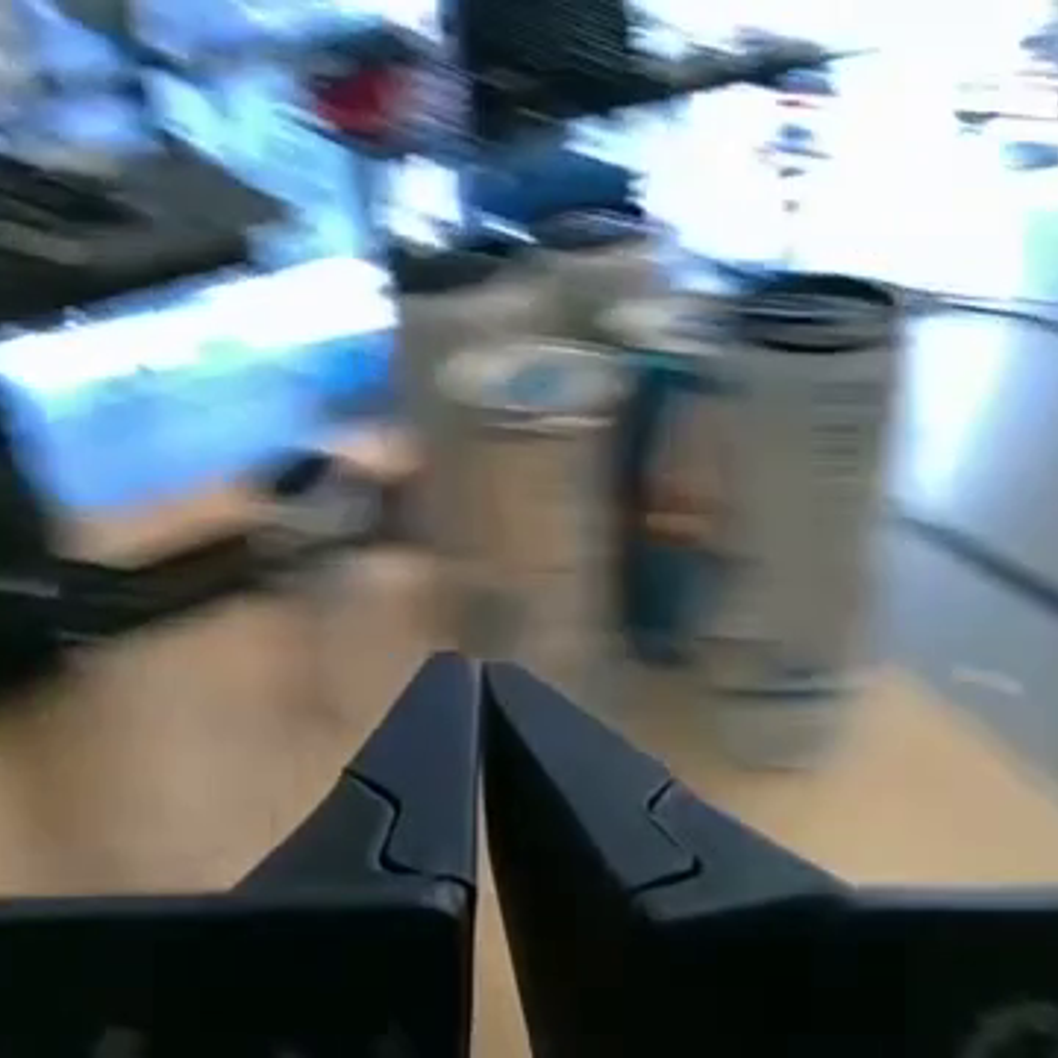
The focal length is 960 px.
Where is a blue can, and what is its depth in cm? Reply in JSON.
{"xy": [665, 327], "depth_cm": 31.2}
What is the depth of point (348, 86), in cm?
259.5
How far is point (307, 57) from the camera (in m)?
2.691
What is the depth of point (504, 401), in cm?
28.4
